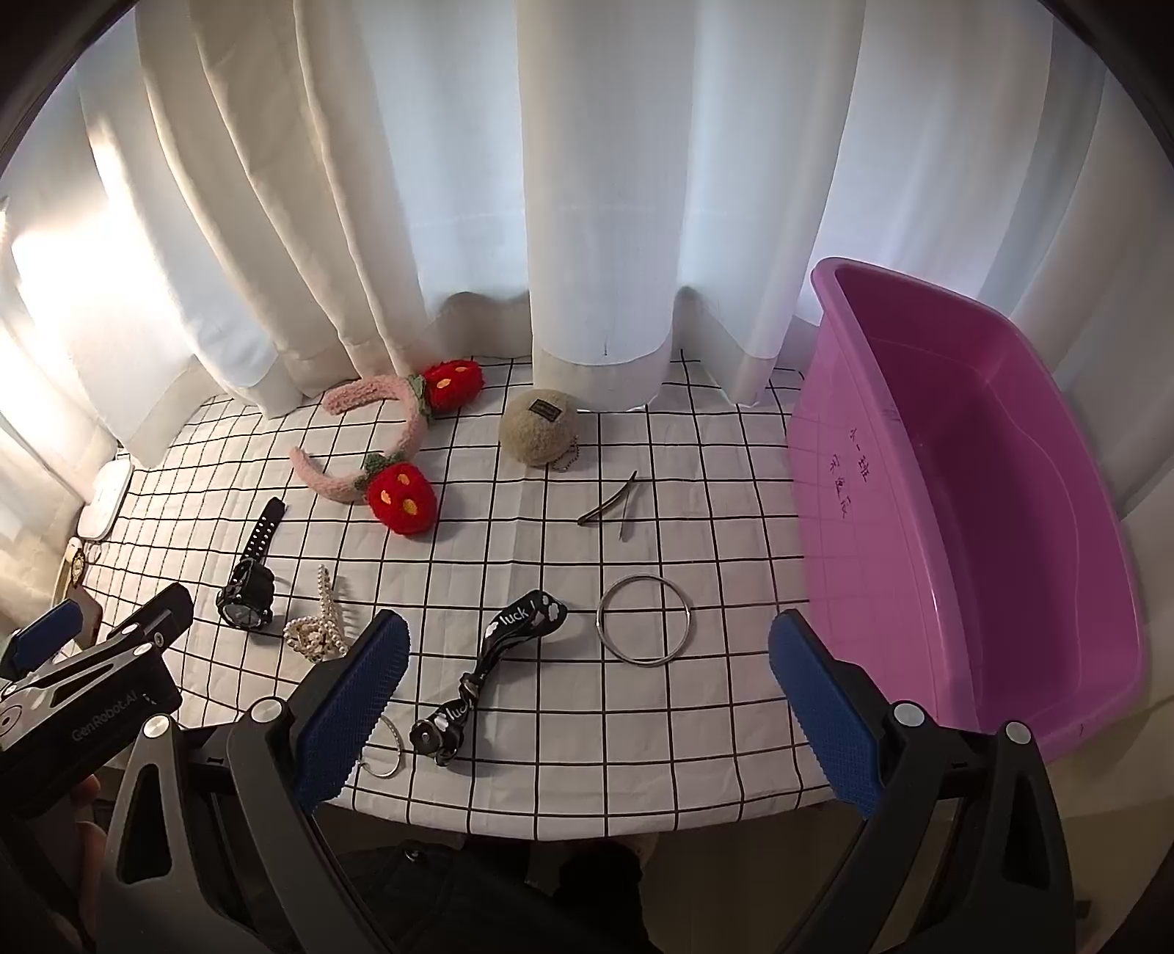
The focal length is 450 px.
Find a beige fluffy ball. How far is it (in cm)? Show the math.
Pixel: (536, 435)
Edge pixels: (536, 466), (538, 389)
Size in pixels = √((538 − 536)² + (466 − 389)²) = 77 px
Real size ≈ 7.1 cm
Distance = focal length × real size / size in pixels = 450 × 7.1 / 77 = 41.5 cm
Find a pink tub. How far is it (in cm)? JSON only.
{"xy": [968, 564], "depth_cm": 34.3}
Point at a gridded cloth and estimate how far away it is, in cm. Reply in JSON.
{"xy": [580, 743], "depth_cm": 29.1}
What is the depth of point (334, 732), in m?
0.069
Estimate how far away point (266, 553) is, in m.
0.372
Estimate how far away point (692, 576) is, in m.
0.356
